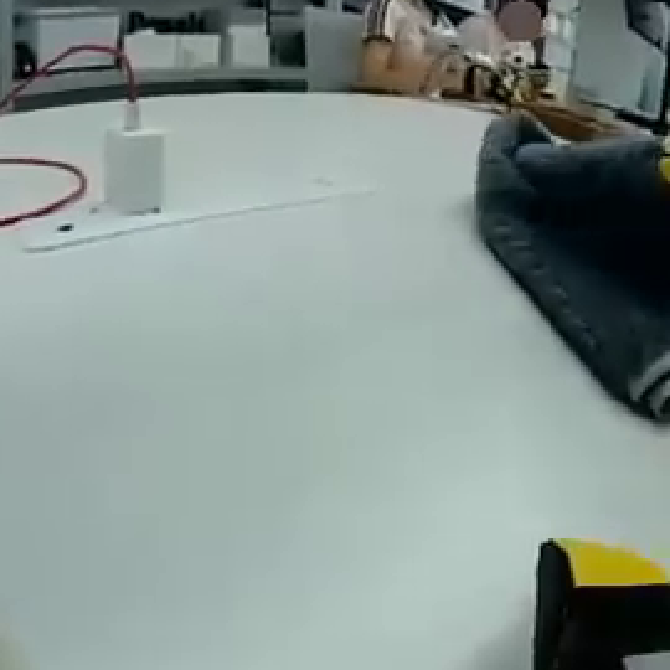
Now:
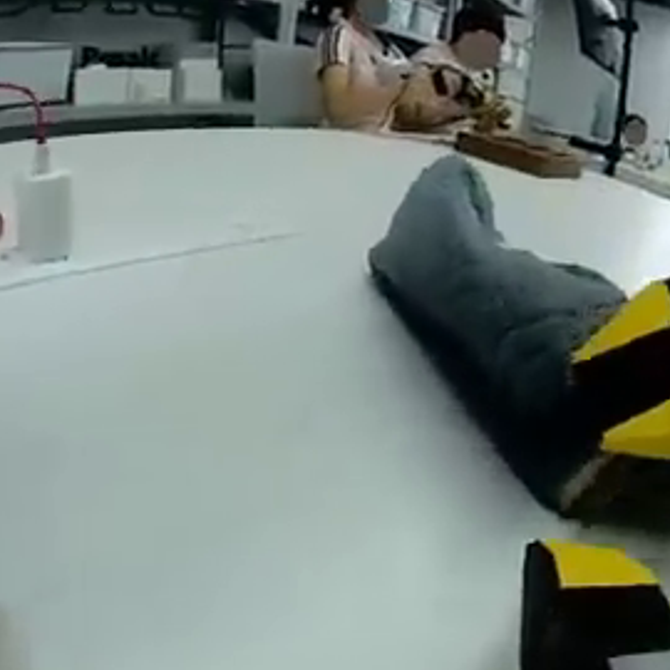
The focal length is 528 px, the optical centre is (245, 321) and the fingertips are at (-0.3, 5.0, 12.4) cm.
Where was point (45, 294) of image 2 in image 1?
[147, 243]
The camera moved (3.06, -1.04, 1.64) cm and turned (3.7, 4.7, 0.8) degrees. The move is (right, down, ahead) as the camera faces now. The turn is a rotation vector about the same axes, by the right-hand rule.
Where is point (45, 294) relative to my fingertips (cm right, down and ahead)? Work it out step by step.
In image 1: (147, 243)
Lens distortion: too large to triangulate
Depth ≈ 29.3 cm
Right of the camera ≈ -11.7 cm
Down from the camera ≈ -1.6 cm
Offset = (right, down, depth) − fingertips = (-11.7, -1.6, 29.3) − (-0.3, 5.0, 12.4) = (-11.4, -6.6, 16.9) cm
Between the fingers? no
